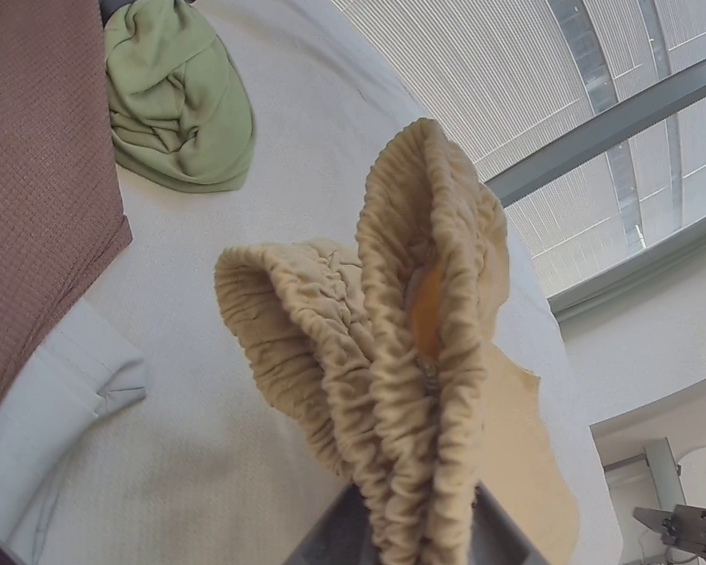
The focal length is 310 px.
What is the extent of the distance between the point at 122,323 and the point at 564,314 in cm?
219.2

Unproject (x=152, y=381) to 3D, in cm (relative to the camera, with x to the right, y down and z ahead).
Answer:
(-8.0, 3.7, 11.0)

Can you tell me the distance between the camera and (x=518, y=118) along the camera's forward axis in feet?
3.656

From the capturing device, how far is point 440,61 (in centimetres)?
96.2

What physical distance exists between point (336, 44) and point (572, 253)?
1768 mm

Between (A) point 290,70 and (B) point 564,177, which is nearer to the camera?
(A) point 290,70

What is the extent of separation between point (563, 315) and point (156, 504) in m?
2.193

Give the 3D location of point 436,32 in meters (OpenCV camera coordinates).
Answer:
(0.255, -0.878, 0.880)

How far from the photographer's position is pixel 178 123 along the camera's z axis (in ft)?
0.476

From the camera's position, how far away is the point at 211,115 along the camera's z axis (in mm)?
153

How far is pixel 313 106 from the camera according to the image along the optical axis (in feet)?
0.999

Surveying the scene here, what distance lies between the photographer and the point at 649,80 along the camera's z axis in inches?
33.44

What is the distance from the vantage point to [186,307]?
0.134m

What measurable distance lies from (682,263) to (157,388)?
2.391m

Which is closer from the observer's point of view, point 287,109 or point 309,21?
point 287,109

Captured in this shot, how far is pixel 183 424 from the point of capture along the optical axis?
0.110 m

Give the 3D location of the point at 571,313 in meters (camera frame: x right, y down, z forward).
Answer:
(1.403, 0.197, 1.688)

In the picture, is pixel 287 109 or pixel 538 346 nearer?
pixel 287 109

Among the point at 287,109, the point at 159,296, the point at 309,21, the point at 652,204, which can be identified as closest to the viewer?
the point at 159,296

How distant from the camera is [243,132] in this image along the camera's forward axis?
172 millimetres

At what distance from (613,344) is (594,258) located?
0.569 meters

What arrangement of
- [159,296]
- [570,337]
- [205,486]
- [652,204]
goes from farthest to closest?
1. [570,337]
2. [652,204]
3. [159,296]
4. [205,486]

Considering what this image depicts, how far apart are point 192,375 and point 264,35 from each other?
0.356 m
